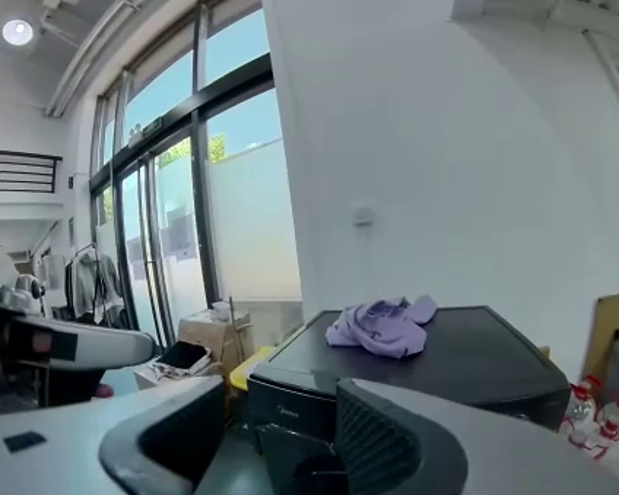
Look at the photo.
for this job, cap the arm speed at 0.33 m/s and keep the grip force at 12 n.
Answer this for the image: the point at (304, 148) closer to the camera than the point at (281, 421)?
no

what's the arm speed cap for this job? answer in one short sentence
the arm speed is capped at 0.33 m/s.

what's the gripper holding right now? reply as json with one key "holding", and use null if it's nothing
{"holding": null}

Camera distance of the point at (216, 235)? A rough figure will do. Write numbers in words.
one hundred seventy-eight centimetres

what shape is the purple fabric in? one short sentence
it's a crumpled, irregular heap.

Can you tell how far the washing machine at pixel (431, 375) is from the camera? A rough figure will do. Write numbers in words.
thirty-two centimetres

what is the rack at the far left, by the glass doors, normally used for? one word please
hanging

